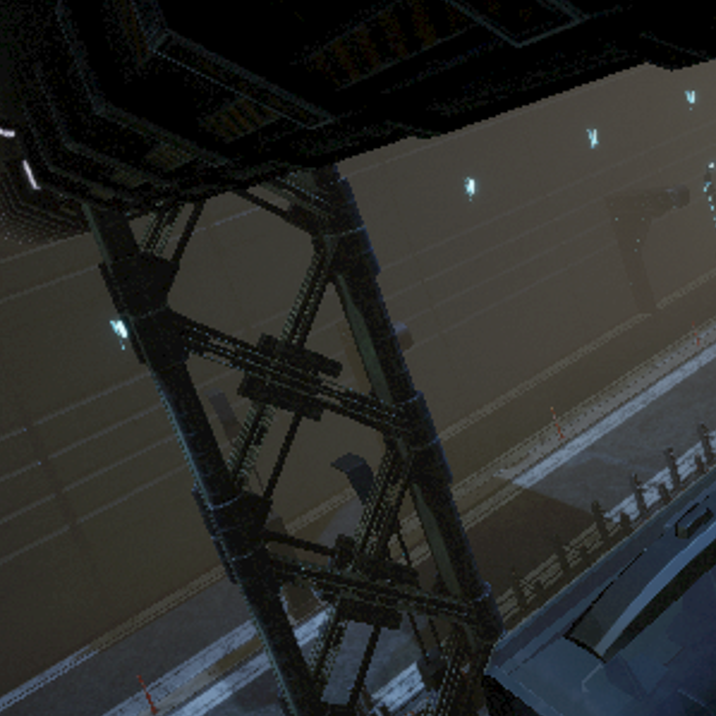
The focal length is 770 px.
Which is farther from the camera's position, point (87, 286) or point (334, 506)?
point (334, 506)

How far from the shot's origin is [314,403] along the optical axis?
9.71 m

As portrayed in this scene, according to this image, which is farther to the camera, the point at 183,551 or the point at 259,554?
the point at 183,551

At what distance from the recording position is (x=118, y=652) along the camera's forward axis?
2122 cm

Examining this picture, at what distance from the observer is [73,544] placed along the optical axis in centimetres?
2167

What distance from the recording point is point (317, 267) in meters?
10.3

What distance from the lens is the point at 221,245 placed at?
2230cm

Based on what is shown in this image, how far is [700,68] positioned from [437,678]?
92.6ft

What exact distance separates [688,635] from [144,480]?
53.1 feet

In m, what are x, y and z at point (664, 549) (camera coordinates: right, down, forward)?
(3.21, 1.95, 8.06)

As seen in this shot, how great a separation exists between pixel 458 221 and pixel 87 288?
39.0 ft

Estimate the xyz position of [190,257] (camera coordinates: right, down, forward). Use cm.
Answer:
(-461, -295, 2196)

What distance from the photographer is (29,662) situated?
71.6 ft

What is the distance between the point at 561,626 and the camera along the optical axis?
1522cm

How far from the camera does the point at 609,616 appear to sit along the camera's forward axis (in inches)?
303

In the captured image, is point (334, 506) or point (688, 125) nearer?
point (334, 506)

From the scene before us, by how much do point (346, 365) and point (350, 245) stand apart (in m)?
14.9

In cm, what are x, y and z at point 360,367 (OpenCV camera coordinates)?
(16, 16, 2376)

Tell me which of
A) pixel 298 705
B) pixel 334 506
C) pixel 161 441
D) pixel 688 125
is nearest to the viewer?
pixel 298 705

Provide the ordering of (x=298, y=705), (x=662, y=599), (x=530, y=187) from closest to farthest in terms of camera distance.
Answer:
(x=662, y=599), (x=298, y=705), (x=530, y=187)

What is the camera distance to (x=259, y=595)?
959 centimetres

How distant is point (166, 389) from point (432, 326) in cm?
1721

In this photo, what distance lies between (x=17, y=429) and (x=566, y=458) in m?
14.3
